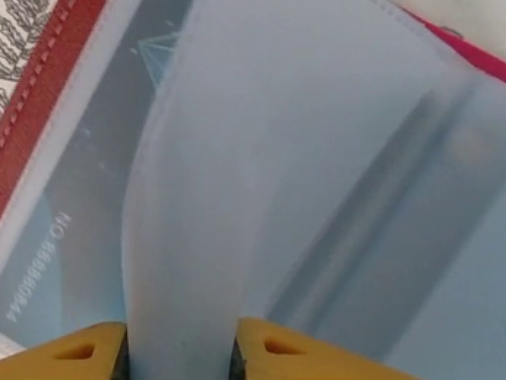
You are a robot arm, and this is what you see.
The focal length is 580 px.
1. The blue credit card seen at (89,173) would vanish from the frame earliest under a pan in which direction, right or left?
right
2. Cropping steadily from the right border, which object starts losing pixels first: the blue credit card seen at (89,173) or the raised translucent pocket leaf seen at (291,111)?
the raised translucent pocket leaf
